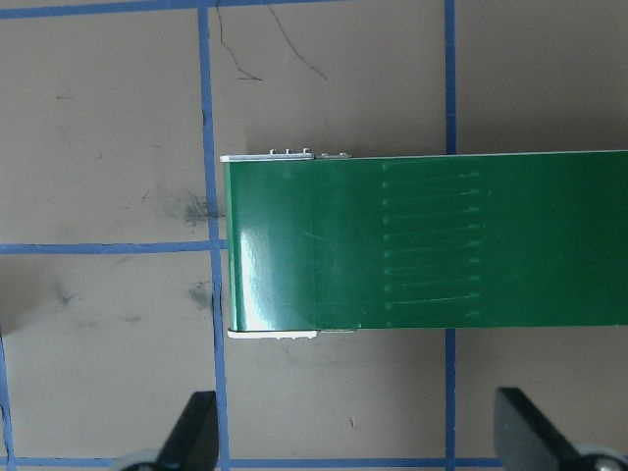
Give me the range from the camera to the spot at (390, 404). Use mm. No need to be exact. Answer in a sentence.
It's roughly 479 mm from the lens.
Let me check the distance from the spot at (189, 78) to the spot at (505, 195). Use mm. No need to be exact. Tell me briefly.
Looks like 323 mm.
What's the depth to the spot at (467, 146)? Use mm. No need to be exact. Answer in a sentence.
It's roughly 453 mm from the lens.
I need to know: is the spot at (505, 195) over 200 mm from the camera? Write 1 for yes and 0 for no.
1
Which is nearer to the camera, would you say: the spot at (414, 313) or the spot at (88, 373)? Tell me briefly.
Going with the spot at (414, 313).
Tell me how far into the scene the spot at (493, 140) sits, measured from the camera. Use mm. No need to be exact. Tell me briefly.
Around 452 mm.
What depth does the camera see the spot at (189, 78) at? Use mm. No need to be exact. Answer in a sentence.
The depth is 457 mm.
